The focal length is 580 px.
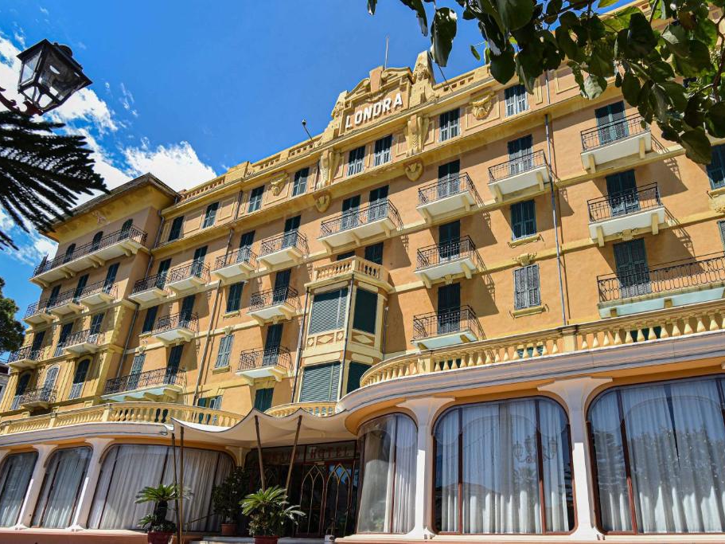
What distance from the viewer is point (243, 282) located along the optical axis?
2999cm

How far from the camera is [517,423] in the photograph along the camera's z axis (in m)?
13.6

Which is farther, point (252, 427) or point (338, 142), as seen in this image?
point (338, 142)

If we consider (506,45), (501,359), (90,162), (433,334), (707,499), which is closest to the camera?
(506,45)

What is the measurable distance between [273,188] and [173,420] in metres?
15.9

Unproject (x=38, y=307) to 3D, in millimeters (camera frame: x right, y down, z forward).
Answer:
(-20934, 2263, 37541)

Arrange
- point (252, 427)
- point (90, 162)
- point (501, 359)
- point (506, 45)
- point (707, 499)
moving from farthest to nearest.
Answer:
point (252, 427)
point (501, 359)
point (707, 499)
point (90, 162)
point (506, 45)

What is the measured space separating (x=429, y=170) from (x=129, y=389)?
18937mm

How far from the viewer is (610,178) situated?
21078mm

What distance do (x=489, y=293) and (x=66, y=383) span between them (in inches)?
964

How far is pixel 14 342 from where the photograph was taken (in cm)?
3463

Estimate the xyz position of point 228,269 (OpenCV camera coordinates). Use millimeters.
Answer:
(-6898, -122, 29758)

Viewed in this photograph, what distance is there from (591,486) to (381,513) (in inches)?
211

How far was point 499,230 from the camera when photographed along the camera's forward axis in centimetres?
2290

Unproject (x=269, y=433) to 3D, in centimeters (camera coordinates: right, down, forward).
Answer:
(-306, 531, 1906)

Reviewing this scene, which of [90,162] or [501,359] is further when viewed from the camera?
[501,359]

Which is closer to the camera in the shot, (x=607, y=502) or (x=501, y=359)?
(x=607, y=502)

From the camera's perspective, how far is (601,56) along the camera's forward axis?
4.12m

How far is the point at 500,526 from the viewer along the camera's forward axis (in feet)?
42.3

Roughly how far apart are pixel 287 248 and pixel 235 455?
9916 mm

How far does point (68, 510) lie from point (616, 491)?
19333 mm

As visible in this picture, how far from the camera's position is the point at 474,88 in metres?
26.2

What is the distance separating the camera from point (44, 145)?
14.2 feet
